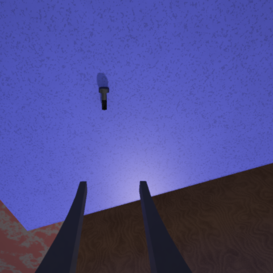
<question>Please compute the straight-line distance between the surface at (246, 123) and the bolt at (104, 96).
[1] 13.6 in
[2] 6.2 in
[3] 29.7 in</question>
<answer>1</answer>
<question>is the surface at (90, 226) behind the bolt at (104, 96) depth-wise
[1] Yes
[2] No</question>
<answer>1</answer>
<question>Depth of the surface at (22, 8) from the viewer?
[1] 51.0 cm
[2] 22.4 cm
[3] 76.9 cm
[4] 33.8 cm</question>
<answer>4</answer>
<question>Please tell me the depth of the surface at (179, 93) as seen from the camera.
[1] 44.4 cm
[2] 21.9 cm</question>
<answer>1</answer>
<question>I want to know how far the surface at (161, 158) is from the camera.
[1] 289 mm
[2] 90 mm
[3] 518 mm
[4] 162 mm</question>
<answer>3</answer>
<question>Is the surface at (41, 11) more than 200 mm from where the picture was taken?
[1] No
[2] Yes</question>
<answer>2</answer>
